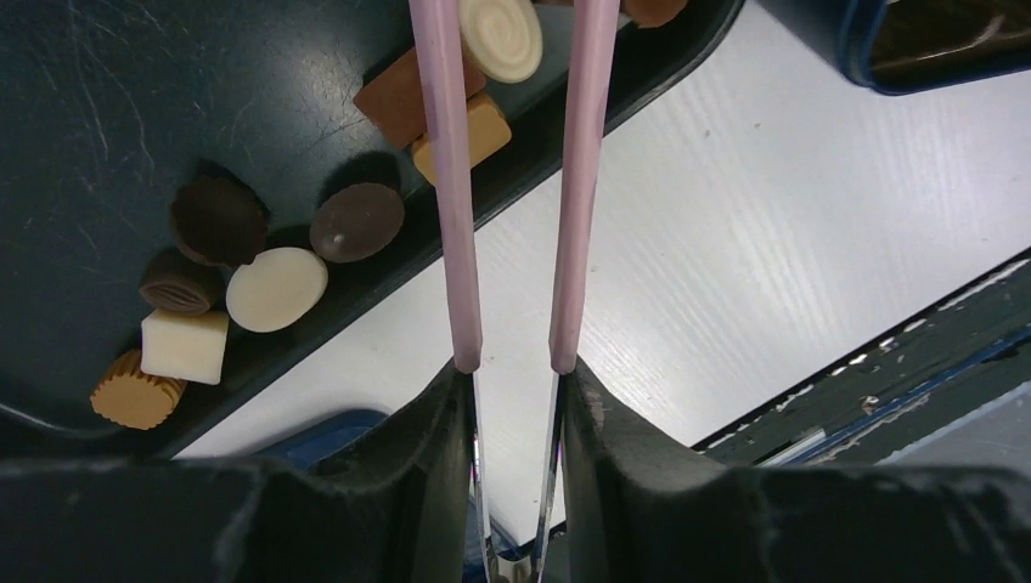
Query: Which side edge of the frame is the white cube near (184, 339) closest to: left or right?
Result: left
Query: Would turning the camera to the right make the white cube near (184, 339) drift toward the edge of the frame?
Result: yes
